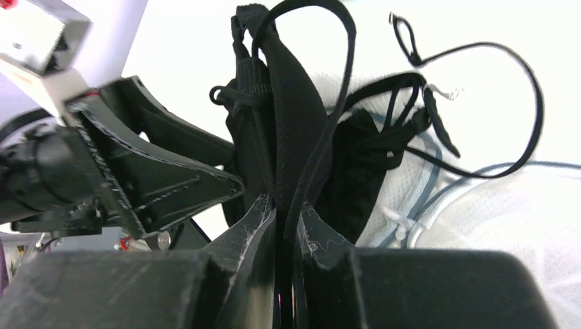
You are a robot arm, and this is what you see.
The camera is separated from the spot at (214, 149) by 0.271 m.
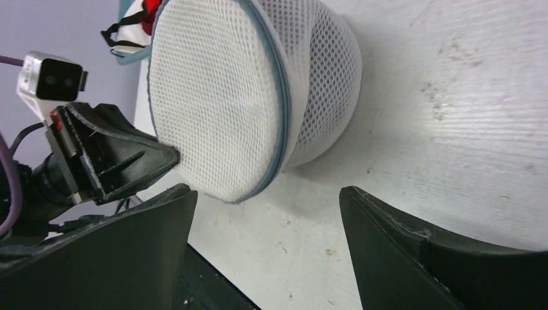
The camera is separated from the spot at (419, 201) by 0.194 m.
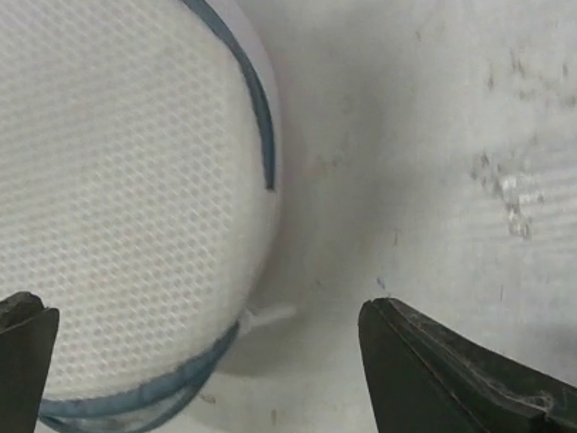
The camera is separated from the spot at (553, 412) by 0.079 m.
